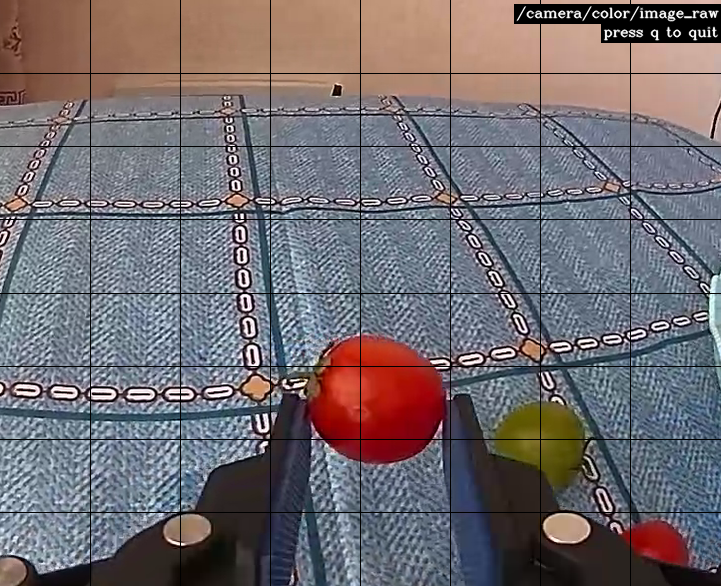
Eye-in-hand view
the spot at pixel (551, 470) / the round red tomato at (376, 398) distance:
124 mm
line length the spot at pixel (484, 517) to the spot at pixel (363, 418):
34 mm
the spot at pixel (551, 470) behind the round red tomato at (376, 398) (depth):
95 mm
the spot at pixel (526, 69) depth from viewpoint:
1142 mm
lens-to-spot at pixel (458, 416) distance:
113 mm
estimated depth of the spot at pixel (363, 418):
113 mm
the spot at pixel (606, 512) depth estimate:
217 mm
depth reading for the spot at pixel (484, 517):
85 mm
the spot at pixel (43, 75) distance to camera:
976 mm
